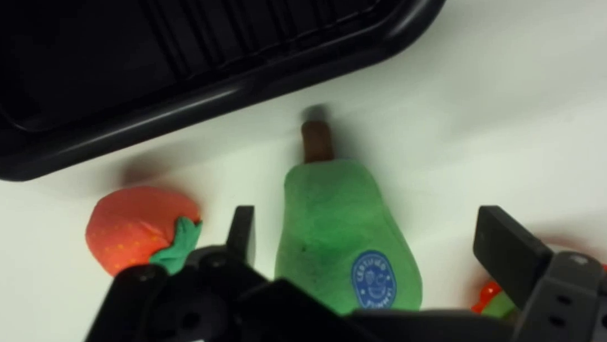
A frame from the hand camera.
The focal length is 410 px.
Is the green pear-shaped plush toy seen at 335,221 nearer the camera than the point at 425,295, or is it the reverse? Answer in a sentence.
Out of the green pear-shaped plush toy seen at 335,221 and the point at 425,295, closest to the camera is the green pear-shaped plush toy seen at 335,221.

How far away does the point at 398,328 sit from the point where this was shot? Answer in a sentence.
The point at 398,328 lies at roughly 0.092 m from the camera.

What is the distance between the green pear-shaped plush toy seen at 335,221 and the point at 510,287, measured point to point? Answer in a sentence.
The vector from the green pear-shaped plush toy seen at 335,221 to the point at 510,287 has a length of 0.061 m.

